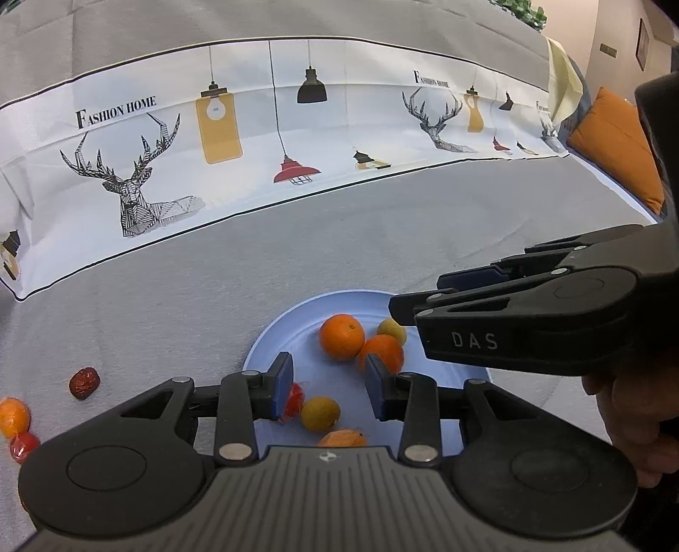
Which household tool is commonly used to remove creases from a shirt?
A clothes iron
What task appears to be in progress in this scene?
Placing fruit on a plate
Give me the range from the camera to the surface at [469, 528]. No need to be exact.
39 mm
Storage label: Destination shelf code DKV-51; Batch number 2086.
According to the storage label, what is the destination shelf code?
DKV-51
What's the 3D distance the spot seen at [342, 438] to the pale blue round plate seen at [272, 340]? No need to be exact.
100 mm
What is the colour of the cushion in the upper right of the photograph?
The cushion is orange.
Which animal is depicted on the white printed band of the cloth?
The band depicts a deer with large antlers.
